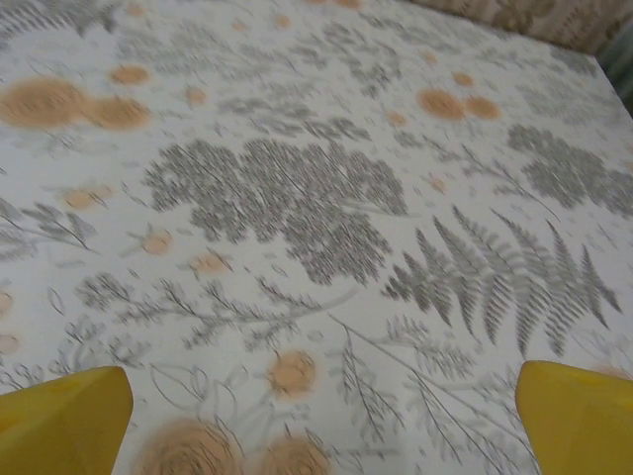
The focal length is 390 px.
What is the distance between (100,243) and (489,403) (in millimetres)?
204

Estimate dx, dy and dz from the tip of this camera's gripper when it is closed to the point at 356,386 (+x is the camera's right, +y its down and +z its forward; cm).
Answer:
(1.6, 3.3, 8.3)

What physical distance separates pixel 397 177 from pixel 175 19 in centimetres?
21.7

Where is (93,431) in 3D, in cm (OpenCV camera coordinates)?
(-4.7, 4.1, 7.9)

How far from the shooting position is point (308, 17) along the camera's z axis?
0.349 meters

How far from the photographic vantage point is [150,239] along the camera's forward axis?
0.194 m

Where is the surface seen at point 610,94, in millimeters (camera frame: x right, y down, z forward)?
(307, -150, 402)

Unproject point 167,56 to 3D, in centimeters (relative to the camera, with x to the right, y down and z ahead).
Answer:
(-10.9, -12.9, 27.5)

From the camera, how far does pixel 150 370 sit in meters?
0.161

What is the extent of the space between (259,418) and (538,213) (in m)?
0.230

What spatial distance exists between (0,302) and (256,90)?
0.646 ft

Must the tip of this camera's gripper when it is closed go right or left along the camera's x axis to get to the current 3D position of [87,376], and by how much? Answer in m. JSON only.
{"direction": "left", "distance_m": 0.052}

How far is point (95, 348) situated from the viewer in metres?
0.160

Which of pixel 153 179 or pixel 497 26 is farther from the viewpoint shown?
pixel 497 26

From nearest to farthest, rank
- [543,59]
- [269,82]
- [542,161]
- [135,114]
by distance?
1. [135,114]
2. [269,82]
3. [542,161]
4. [543,59]

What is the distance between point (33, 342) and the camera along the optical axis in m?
0.156

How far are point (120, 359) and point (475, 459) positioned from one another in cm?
16.0

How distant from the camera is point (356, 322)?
0.194 metres

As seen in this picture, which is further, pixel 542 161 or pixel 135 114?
pixel 542 161

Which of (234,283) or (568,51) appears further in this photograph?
(568,51)

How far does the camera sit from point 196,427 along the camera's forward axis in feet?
0.502

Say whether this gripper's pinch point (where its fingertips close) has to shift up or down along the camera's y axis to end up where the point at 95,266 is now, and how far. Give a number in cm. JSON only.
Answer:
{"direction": "up", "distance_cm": 2.2}

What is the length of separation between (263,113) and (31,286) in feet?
0.553

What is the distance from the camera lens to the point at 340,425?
0.543 feet

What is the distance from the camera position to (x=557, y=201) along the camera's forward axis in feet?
0.930

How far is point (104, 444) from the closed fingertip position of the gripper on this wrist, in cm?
5.0

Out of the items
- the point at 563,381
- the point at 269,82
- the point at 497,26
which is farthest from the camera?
the point at 497,26
